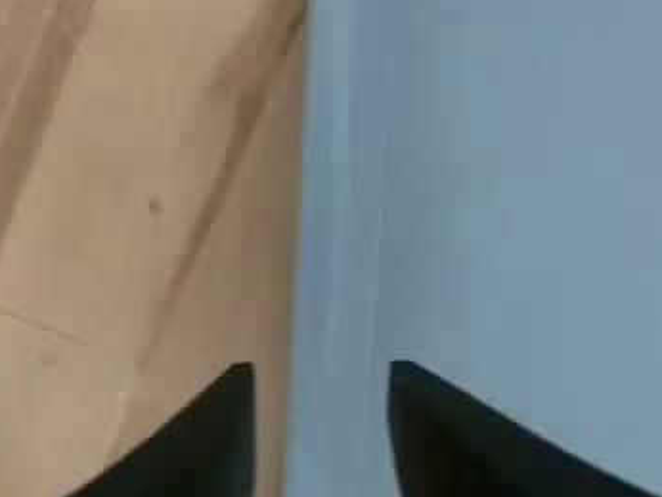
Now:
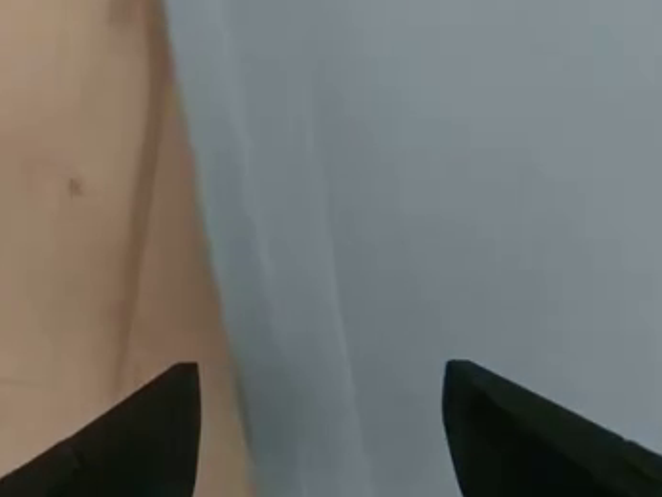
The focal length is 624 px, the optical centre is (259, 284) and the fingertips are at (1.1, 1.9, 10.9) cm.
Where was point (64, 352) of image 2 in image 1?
[113, 323]
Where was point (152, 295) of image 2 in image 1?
[190, 298]
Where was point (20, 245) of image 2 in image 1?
[100, 238]
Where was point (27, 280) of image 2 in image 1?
[100, 264]
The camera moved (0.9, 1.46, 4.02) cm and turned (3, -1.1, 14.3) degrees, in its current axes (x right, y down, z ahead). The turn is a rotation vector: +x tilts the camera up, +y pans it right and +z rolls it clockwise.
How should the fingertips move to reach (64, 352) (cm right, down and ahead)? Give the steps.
Match in image 1: (113, 323)
Lens distortion: small
Without the rotation = (113, 323) rotated by (-3, 1.1, -14.3) degrees = (143, 389)
Disparity in x = 143 - 64 = 79 px
Pixels from centre = 143 - 259 = -116 px
Depth = (focal length * move right - pixels from centre * move ahead) / disparity = (624 * 0.9 - (-116) * 4.02) / 79 = (561.6 - (-466.32)) / 79 = 1027.92 / 79 = 13.0 cm
Right of the camera = (x - centre x) * depth / focal length = (64 - 259) * 13.0 / 624 = -4.1 cm
Down from the camera = (y - centre y) * depth / focal length = (352 - 284) * 13.0 / 624 = 1.4 cm
Offset = (right, down, depth) - fingertips = (-4.1, 1.4, 13.0) - (1.1, 1.9, 10.9) = (-5.2, -0.5, 2.1) cm
Is that point where the fingertips would close? no
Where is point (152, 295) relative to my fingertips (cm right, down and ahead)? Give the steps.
Match in image 1: (190, 298)
Lens distortion: small
Without the rotation = (190, 298) rotated by (-3, 1.1, -14.3) degrees = (211, 346)
Disparity in x = 211 - 152 = 59 px
Pixels from centre = 211 - 259 = -48 px
Depth = (focal length * move right - pixels from centre * move ahead) / disparity = (624 * 0.9 - (-48) * 4.02) / 59 = (561.6 - (-192.96)) / 59 = 754.56 / 59 = 12.8 cm
Right of the camera = (x - centre x) * depth / focal length = (152 - 259) * 12.8 / 624 = -2.2 cm
Down from the camera = (y - centre y) * depth / focal length = (295 - 284) * 12.8 / 624 = 0.2 cm
Offset = (right, down, depth) - fingertips = (-2.2, 0.2, 12.8) - (1.1, 1.9, 10.9) = (-3.3, -1.7, 1.9) cm
Is that point where the fingertips would close? no
